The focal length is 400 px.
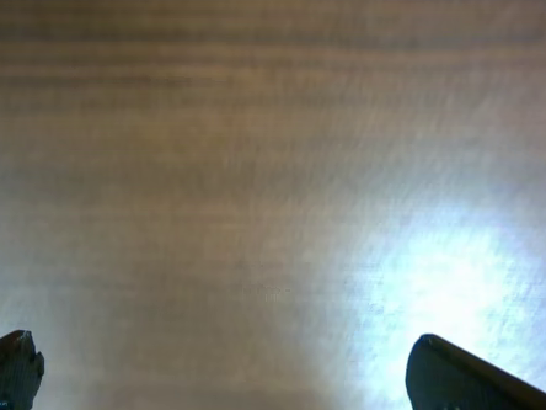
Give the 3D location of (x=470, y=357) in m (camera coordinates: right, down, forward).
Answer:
(0.038, 0.030, 0.083)

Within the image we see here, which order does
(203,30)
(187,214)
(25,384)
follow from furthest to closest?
(187,214), (203,30), (25,384)

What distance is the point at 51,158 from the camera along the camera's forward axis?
191 millimetres

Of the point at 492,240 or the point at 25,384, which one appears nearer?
the point at 25,384

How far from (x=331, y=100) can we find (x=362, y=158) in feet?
0.105

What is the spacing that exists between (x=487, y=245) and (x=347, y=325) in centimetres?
8.3

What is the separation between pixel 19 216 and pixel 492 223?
24.6 centimetres

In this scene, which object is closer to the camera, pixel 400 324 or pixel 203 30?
pixel 203 30

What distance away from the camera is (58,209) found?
0.199 metres

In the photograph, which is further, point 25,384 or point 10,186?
point 10,186

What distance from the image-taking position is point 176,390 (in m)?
0.238

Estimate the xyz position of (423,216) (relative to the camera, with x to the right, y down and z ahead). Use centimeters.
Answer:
(7.5, 0.6, 21.1)

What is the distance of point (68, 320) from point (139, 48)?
157 mm

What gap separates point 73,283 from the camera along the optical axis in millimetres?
213

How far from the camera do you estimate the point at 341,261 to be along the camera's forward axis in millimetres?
217

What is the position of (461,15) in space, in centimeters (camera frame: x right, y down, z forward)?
(8.1, -8.2, 18.4)

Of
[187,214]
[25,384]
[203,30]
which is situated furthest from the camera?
[187,214]

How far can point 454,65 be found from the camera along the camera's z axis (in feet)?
0.624

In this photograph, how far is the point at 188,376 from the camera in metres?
0.235

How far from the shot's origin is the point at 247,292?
21.9cm

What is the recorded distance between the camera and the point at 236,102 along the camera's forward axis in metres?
0.189

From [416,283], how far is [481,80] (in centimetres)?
10.4

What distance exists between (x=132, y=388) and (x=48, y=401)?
57 millimetres
